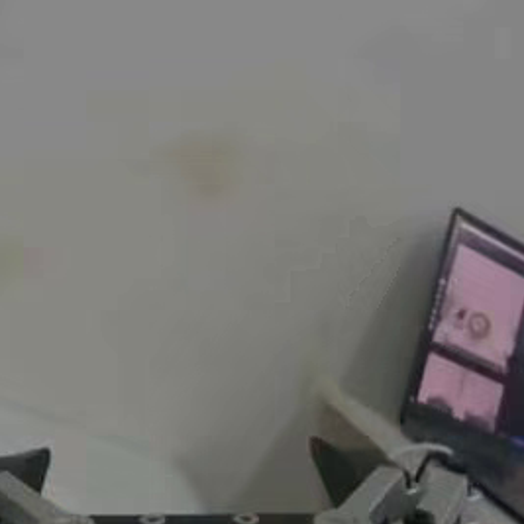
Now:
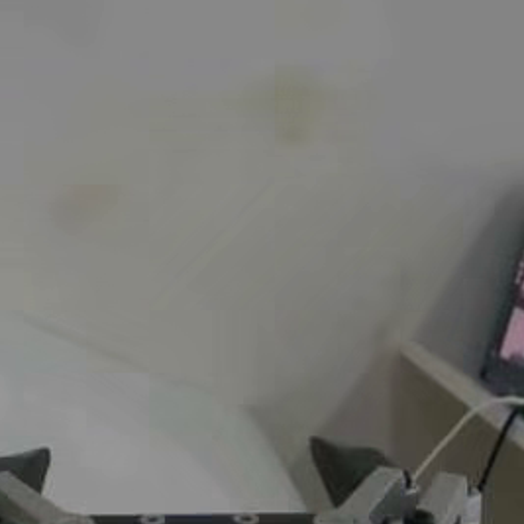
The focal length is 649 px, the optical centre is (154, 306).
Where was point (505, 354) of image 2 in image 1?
[422, 398]
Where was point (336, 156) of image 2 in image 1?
[252, 210]
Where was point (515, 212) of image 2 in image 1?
[425, 261]
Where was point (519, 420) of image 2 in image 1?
[431, 467]
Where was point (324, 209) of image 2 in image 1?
[243, 261]
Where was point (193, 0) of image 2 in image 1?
[105, 65]
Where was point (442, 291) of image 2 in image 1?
[363, 337]
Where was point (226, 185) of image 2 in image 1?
[146, 241]
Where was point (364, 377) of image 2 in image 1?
[291, 425]
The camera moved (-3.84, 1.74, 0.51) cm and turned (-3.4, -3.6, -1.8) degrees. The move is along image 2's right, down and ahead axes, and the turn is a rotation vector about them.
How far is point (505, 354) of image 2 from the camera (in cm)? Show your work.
Match in image 1: (422, 398)
Lens distortion: small
Without the rotation = (422, 398) rotated by (3.4, 3.6, 1.8) degrees = (466, 370)
Disparity in x = 466 − 505 = -39 px
Pixels from centre = 466 − 154 = 312 px
Depth = (focal length × move right − pixels from centre × move ahead) / disparity = (649 × (-3.84) − 312 × 0.51) / (-39) = (-2492.16 − 159.12) / (-39) = -2651.28 / (-39) = 68.0 cm
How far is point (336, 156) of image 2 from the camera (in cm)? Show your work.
Match in image 1: (252, 210)
Lens distortion: small
Without the rotation = (252, 210) rotated by (3.4, 3.6, 1.8) degrees = (299, 173)
Disparity in x = 299 − 336 = -37 px
Pixels from centre = 299 − 154 = 145 px
Depth = (focal length × move right − pixels from centre × move ahead) / disparity = (649 × (-3.84) − 145 × 0.51) / (-37) = (-2492.16 − 73.95) / (-37) = -2566.11 / (-37) = 69.4 cm
